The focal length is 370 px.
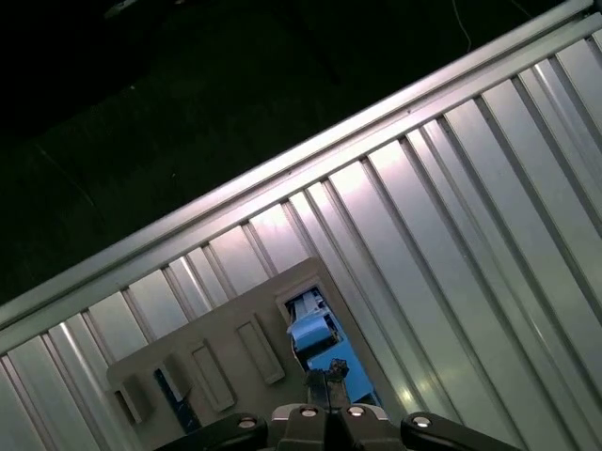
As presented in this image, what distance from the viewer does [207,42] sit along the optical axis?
115.2cm

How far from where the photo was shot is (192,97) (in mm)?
1145

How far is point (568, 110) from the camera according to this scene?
1.098ft

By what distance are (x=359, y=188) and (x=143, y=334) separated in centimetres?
22.7

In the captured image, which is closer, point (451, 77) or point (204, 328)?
point (204, 328)

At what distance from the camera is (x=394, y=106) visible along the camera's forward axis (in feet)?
1.086

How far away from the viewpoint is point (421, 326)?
12.76 inches

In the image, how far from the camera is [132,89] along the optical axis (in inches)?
45.04

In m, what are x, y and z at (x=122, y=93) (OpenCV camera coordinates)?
(-0.553, -0.423, 1.143)

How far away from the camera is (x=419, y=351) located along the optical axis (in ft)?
1.068

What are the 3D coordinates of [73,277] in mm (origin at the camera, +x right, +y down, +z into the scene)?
(-196, 41, 318)

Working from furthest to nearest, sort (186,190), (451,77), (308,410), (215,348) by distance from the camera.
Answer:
(186,190), (451,77), (215,348), (308,410)

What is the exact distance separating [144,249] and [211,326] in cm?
8.9

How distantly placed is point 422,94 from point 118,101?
1090mm

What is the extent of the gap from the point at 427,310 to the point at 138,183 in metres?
1.034

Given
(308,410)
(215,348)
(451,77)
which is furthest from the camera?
(451,77)

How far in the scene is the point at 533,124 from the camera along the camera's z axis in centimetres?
33.4

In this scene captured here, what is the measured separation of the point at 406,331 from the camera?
0.326 metres

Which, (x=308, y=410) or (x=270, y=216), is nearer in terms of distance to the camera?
(x=308, y=410)

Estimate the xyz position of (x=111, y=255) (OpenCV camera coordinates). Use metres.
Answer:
(-0.164, 0.022, 0.320)

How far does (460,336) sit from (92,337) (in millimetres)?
320

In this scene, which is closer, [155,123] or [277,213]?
[277,213]

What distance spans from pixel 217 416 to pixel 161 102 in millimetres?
1065
